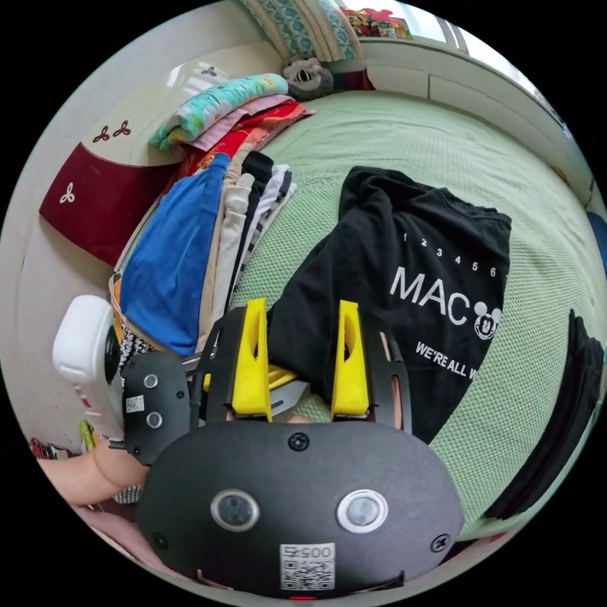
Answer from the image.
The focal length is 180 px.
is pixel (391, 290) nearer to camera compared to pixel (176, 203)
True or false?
true
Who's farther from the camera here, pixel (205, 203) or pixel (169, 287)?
pixel (169, 287)
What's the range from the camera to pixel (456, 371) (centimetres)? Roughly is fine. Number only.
16
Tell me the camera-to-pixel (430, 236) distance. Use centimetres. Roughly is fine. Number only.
20
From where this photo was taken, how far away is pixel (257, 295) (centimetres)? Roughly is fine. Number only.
27
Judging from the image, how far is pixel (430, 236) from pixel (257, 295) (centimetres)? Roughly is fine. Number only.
27
